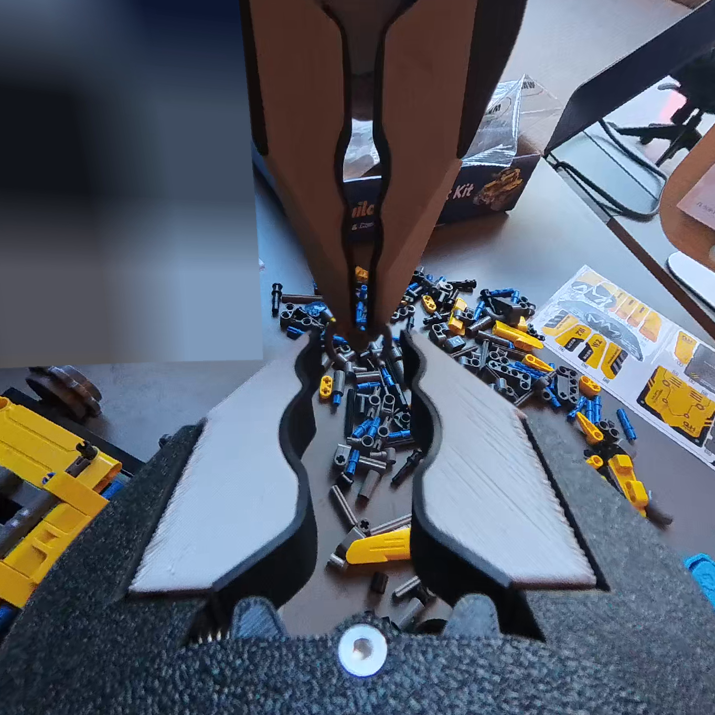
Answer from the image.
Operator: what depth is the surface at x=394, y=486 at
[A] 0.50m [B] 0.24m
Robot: [B]
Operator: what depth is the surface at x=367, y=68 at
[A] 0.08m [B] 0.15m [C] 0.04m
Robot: [B]
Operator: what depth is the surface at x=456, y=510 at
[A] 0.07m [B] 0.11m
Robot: [A]
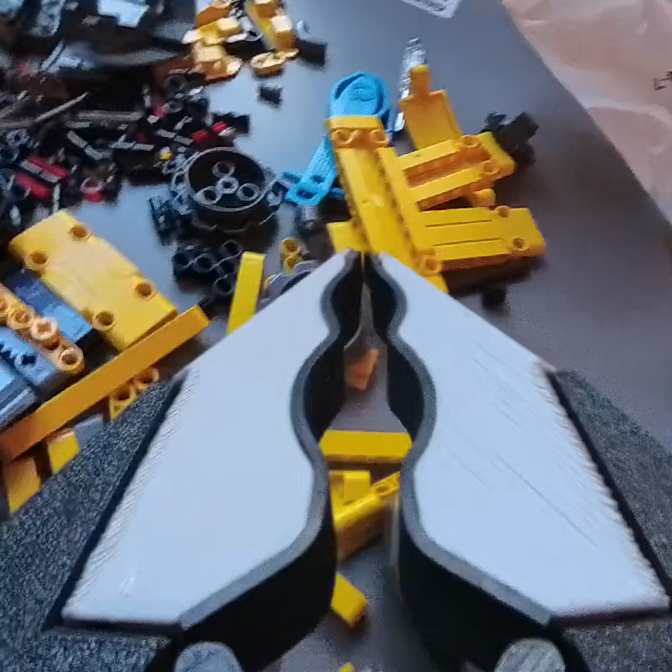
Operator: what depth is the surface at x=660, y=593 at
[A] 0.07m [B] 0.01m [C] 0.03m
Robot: [A]
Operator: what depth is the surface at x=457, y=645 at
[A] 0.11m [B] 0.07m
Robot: [B]
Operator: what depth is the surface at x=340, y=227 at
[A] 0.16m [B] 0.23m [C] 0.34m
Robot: [B]
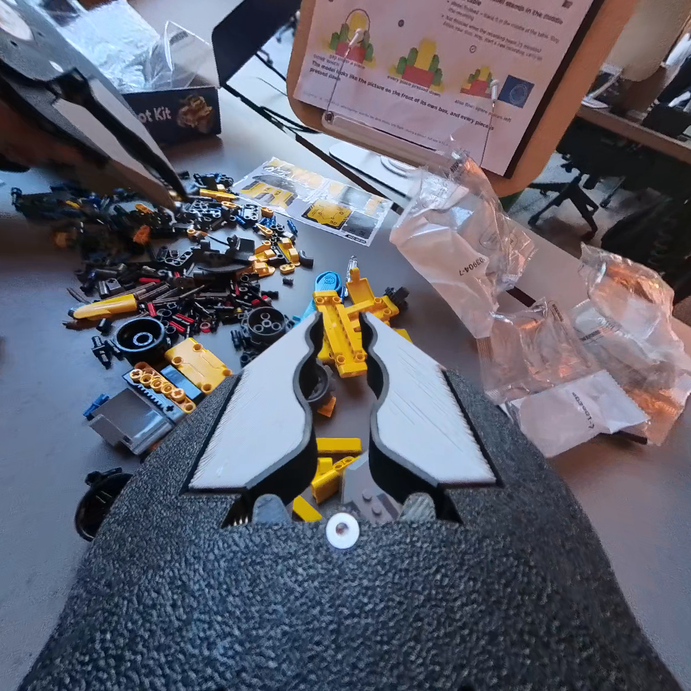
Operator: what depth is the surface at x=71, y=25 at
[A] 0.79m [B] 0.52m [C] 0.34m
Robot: [C]
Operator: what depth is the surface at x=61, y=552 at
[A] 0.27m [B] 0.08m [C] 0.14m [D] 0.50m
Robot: [C]
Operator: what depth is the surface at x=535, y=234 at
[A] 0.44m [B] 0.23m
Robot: [A]
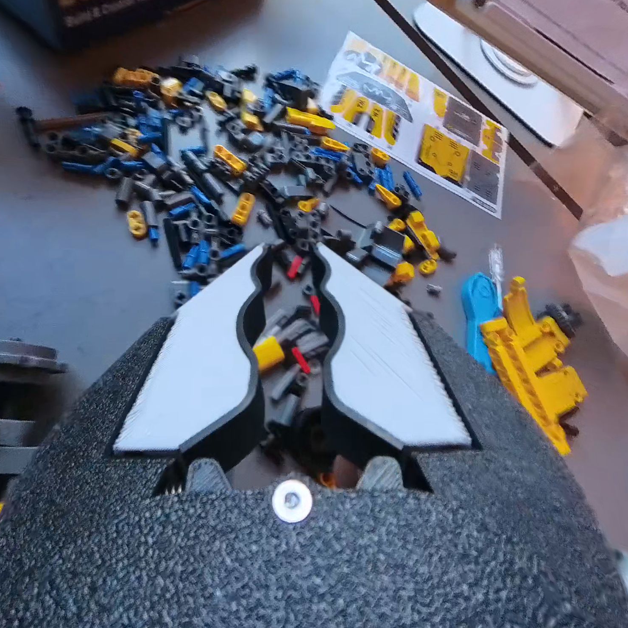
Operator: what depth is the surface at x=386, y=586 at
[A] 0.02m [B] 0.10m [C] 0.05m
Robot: [C]
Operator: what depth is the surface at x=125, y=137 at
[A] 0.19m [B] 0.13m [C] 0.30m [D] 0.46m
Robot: [A]
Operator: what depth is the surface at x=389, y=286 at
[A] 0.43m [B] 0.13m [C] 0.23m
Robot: [C]
